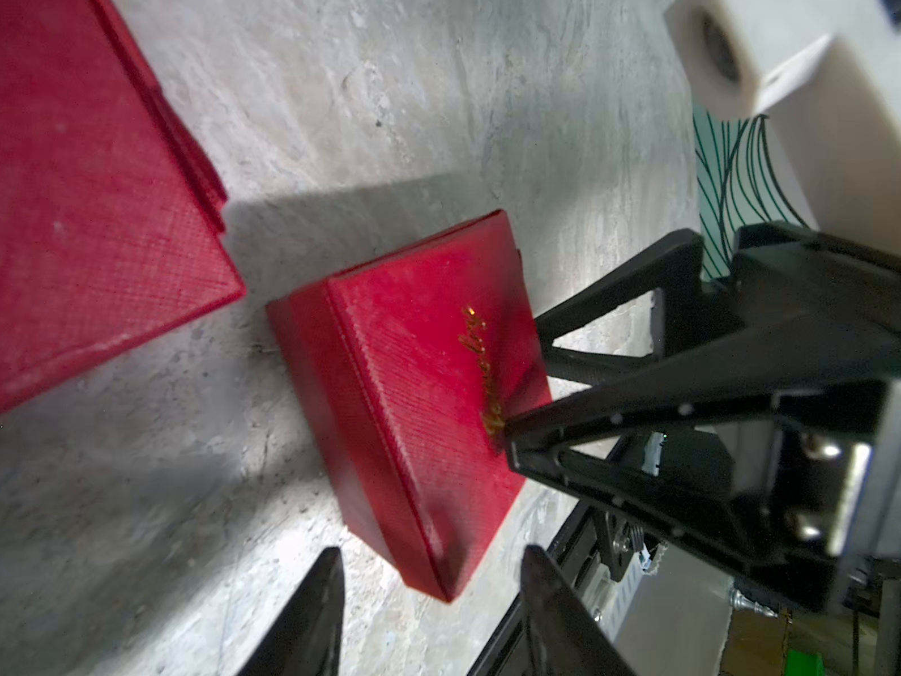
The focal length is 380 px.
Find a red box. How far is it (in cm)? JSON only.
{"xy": [410, 344], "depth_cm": 10.0}
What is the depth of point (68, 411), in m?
0.086
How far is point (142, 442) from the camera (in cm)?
9.6
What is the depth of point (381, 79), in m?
0.142
